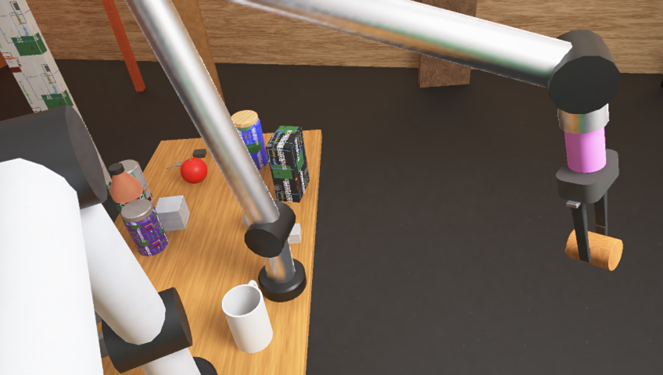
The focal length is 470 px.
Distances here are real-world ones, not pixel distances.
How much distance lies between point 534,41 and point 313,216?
0.685 m

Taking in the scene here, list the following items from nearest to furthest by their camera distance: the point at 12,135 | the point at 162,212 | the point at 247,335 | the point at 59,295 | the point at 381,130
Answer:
1. the point at 59,295
2. the point at 12,135
3. the point at 247,335
4. the point at 162,212
5. the point at 381,130

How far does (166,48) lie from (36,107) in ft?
6.224

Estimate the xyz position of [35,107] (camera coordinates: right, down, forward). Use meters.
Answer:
(-1.367, -0.370, 2.155)

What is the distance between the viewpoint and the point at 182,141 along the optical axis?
1455 millimetres

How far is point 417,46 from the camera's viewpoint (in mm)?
558

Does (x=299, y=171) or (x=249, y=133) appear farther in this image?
(x=249, y=133)

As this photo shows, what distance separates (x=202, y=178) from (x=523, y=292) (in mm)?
1244

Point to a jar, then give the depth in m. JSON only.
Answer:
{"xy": [145, 227], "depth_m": 1.006}

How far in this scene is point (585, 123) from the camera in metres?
0.563

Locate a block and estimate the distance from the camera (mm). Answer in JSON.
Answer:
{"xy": [173, 212], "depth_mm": 1088}

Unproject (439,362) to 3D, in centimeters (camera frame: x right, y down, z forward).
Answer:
(35.8, 58.4, 155.3)

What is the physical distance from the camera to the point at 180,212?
1102 millimetres

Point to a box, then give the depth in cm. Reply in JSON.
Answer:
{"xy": [288, 163], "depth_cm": 109.0}

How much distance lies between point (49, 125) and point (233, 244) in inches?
28.26

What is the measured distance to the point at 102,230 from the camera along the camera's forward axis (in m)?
0.458

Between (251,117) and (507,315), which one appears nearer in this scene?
(251,117)

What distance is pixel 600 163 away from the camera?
0.599m

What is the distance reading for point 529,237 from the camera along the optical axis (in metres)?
1.963

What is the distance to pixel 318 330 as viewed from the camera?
1.698 meters
